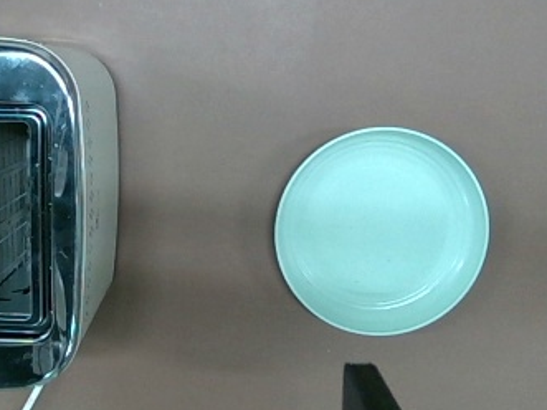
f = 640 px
**If the fingers spread to 10 cm, is the plate located at x=380, y=214 narrow enough for them? Write 1 for yes and 0 for no.**
0

**In the photo, compared with the plate located at x=380, y=214, is the toaster down or up?**
up

**Which horizontal direction does the toaster take toward the plate located at x=380, y=214 in this image, right or left?**
right

